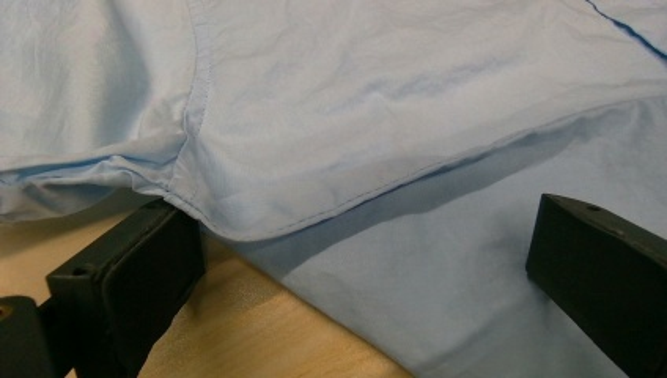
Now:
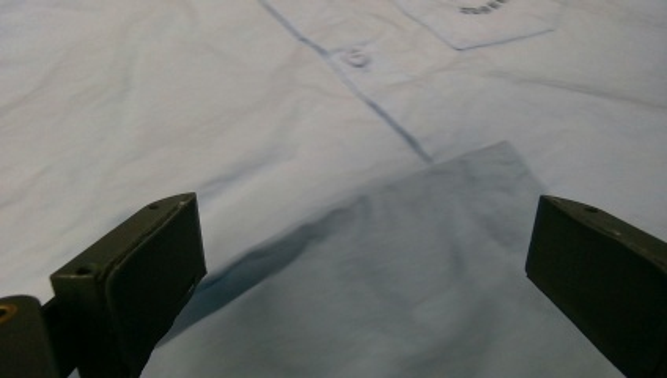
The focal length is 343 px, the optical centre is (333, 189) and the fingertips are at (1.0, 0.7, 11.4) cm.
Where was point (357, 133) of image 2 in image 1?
[606, 49]
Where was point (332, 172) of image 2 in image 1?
[587, 80]
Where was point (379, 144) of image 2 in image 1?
[632, 63]
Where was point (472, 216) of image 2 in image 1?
out of view
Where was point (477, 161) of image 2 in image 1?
out of view
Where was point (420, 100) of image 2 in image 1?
out of view
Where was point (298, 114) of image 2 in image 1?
[543, 20]
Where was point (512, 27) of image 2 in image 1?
out of view
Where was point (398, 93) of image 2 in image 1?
[651, 17]
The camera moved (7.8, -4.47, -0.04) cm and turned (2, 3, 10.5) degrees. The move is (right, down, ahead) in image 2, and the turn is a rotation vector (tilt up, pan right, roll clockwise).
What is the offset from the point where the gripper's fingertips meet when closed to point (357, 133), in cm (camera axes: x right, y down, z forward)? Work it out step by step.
Match in image 1: (606, 49)
Lens distortion: small
Without the rotation = (606, 49) rotated by (-2, -3, -10.5) degrees = (547, 24)
Shift in x = 547 − 357 = 190 px
Pixels from centre = 547 − 333 = 214 px
Depth = (focal length × move right − pixels from centre × move ahead) / shift = (343 × 7.8 − 214 × (-0.04)) / 190 = (2675.4 − (-8.56)) / 190 = 2683.96 / 190 = 14.1 cm
Right of the camera = (x − centre x) × depth / focal length = (357 − 333) × 14.1 / 343 = 1.0 cm
Down from the camera = (y − centre y) × depth / focal length = (133 − 189) × 14.1 / 343 = -2.3 cm
Offset = (right, down, depth) − fingertips = (1.0, -2.3, 14.1) − (1.0, 0.7, 11.4) = (0.0, -3.0, 2.7) cm
Is that point where the fingertips would close? no
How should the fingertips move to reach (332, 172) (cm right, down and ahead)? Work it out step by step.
Match in image 1: (587, 80)
Lens distortion: small
Without the rotation = (587, 80) rotated by (-2, -3, -10.5) degrees = (536, 56)
Shift in x = 536 − 332 = 204 px
Pixels from centre = 536 − 333 = 203 px
Depth = (focal length × move right − pixels from centre × move ahead) / shift = (343 × 7.8 − 203 × (-0.04)) / 204 = (2675.4 − (-8.12)) / 204 = 2683.52 / 204 = 13.2 cm
Right of the camera = (x − centre x) × depth / focal length = (332 − 333) × 13.2 / 343 = 0.0 cm
Down from the camera = (y − centre y) × depth / focal length = (172 − 189) × 13.2 / 343 = -0.7 cm
Offset = (right, down, depth) − fingertips = (0.0, -0.7, 13.2) − (1.0, 0.7, 11.4) = (-1.0, -1.4, 1.8) cm
Is that point where the fingertips would close? no
